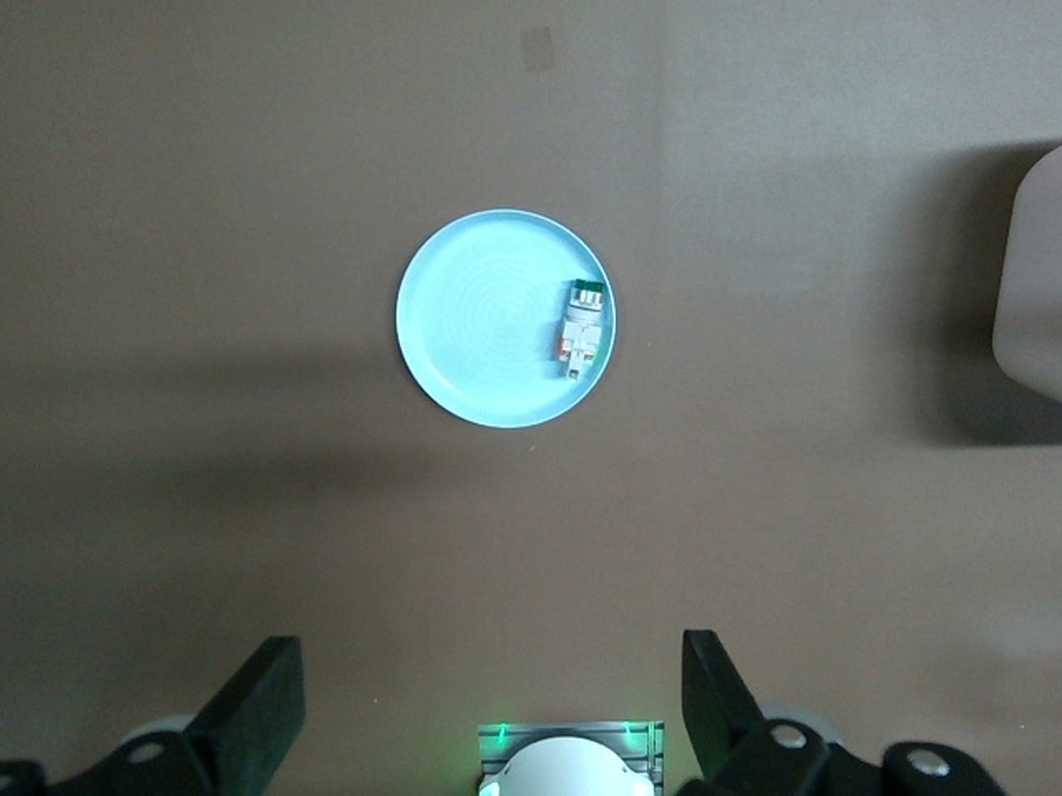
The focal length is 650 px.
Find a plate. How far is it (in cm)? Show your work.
Position in the image: (506, 320)
Endpoints: (395, 319), (616, 319)
Span in the image = 616 - 395 = 221 px
Real span ≈ 18.8 cm
Depth = focal length · real span / span in the image = 650 · 18.8 / 221 = 55.3 cm
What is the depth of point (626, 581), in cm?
62.7
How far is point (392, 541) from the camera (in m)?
0.621
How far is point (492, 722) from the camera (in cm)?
67.9
